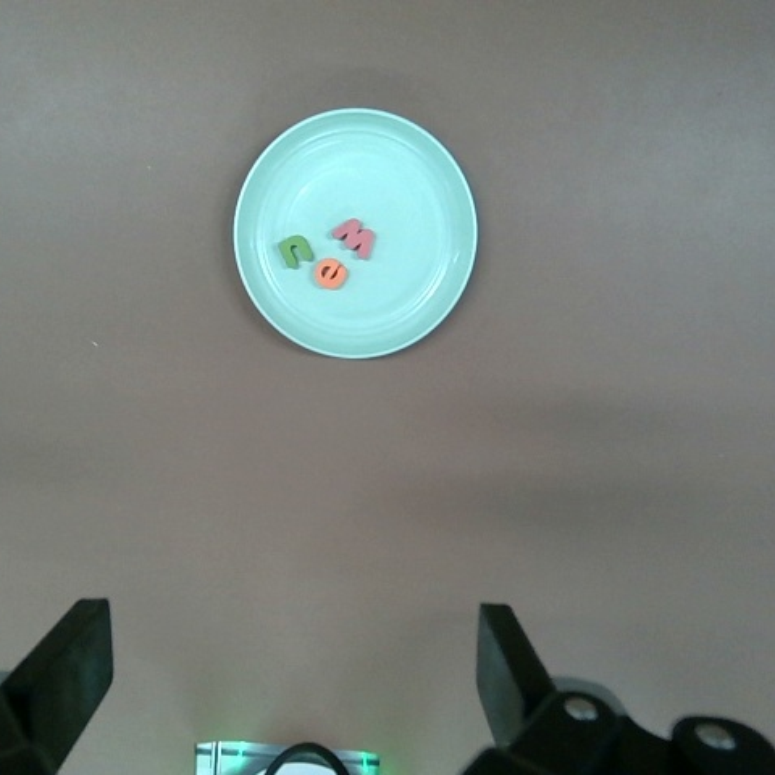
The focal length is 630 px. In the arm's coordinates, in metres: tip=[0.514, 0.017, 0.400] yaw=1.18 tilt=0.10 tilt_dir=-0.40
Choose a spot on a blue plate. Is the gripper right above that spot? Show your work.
Blue plate: pixel (357, 162)
Spot straight below the gripper: (324, 357)
Error right in the image ≈ 0.030 m
Error up in the image ≈ 0.165 m
Image right, in the arm's axes = (cos(yaw), sin(yaw)) = (cos(1.18), sin(1.18)) = (0.381, 0.925)
Image up, in the arm's axes = (-sin(yaw), cos(yaw)) = (-0.925, 0.381)
Move = error right * image right + error up * image up = 0.030 * (0.381, 0.925) + 0.165 * (-0.925, 0.381) = (-0.141, 0.091) m
Goal = tip + move = (0.514, 0.017) + (-0.141, 0.091) = (0.373, 0.108) m
Length of the move = sqrt((-0.141)^2 + 0.091^2) = 0.168 m
Lined up (within 0.02 m)? 0.168 >= 0.02, so no
